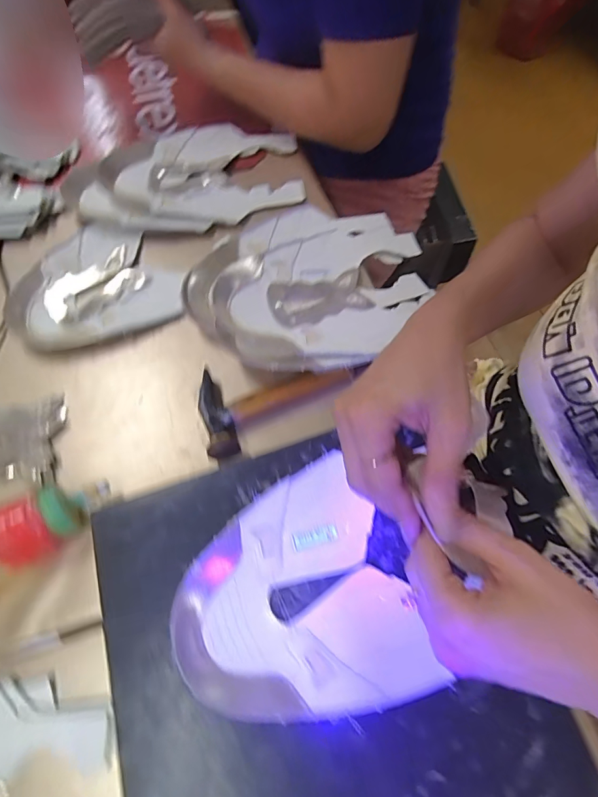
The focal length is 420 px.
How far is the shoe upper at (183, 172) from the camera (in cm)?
54.3
